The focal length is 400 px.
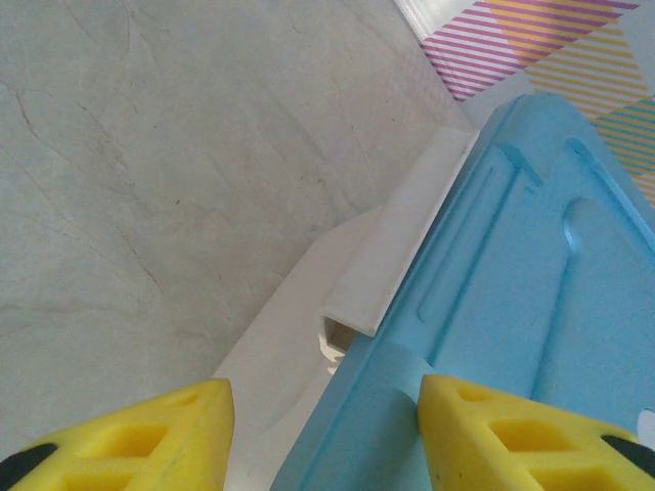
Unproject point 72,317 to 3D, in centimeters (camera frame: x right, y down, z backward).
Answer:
(-13.1, 3.7, -20.9)

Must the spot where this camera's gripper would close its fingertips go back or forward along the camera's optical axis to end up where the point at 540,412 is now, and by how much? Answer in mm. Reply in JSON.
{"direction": "back", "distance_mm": 22}

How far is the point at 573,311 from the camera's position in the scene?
0.141 meters

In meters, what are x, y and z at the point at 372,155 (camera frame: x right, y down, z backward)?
(0.047, -0.085, -0.375)

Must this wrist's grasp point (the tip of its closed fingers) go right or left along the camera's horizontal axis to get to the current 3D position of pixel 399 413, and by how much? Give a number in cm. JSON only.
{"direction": "right", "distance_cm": 1.7}

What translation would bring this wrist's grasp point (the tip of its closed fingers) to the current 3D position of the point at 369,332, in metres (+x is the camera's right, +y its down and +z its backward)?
(0.011, -0.014, -0.007)

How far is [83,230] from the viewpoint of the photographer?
220 mm

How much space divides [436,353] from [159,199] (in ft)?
0.663

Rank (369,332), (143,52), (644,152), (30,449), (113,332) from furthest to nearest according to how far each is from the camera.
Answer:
1. (644,152)
2. (143,52)
3. (113,332)
4. (369,332)
5. (30,449)

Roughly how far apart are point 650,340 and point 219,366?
0.723 ft

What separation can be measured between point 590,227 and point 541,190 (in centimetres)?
3.1

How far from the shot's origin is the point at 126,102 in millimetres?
247

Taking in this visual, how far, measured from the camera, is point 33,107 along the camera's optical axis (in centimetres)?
21.6

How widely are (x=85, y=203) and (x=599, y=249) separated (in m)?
0.252

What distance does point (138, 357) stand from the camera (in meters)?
0.224

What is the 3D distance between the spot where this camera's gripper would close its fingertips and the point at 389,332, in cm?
2.2

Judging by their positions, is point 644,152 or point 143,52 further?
point 644,152

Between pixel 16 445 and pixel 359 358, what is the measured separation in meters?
0.189

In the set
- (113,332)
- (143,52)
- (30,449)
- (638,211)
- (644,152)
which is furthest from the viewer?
(644,152)

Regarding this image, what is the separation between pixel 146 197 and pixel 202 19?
14.5cm

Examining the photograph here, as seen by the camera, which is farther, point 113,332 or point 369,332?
point 113,332

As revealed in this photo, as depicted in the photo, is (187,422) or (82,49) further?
(82,49)

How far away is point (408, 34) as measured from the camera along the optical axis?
452 millimetres

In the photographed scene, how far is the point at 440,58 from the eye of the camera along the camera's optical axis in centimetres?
46.9

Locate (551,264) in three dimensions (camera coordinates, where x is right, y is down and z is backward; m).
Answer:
(0.082, 0.006, -0.142)

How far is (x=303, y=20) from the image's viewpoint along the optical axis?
35.3 centimetres

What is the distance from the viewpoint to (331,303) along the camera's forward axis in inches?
4.23
